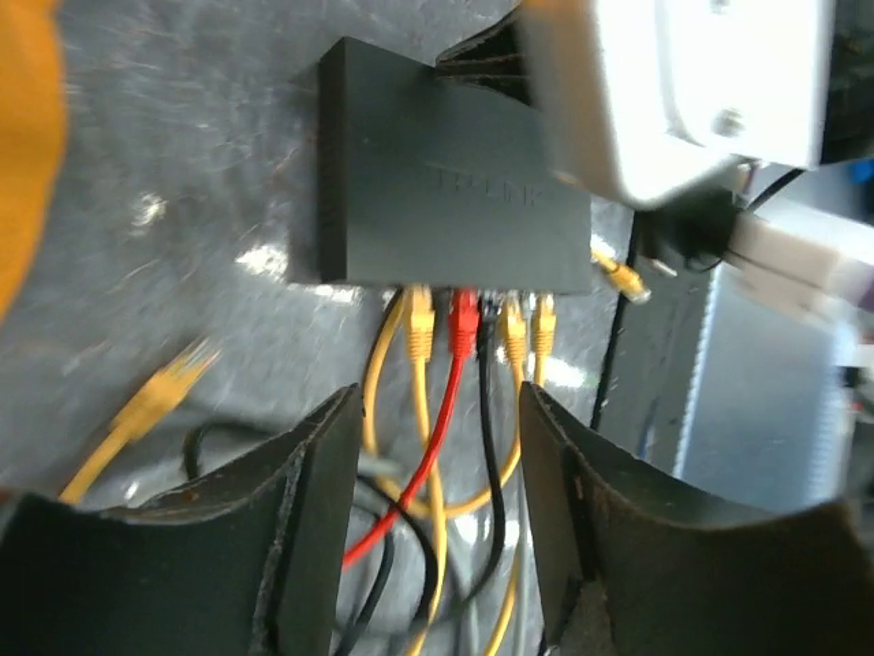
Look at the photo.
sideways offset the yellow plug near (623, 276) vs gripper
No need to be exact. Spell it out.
thirteen centimetres to the right
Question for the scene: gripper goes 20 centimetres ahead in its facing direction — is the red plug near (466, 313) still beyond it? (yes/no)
no
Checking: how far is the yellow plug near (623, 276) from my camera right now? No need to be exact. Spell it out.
thirty-seven centimetres
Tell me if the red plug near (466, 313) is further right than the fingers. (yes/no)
yes
